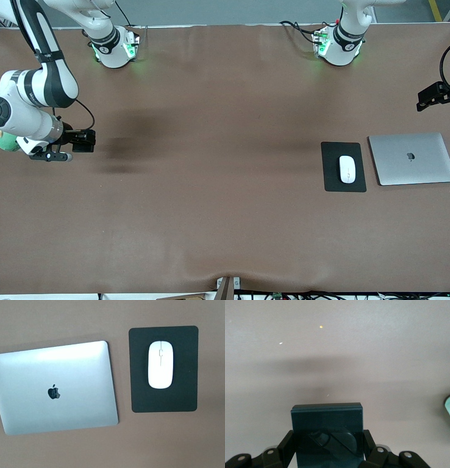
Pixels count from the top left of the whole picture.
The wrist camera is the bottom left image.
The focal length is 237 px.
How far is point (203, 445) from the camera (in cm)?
61.6
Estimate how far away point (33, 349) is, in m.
0.570
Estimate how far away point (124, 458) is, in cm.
63.0
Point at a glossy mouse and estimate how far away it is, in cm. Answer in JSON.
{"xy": [159, 364], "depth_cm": 54.9}
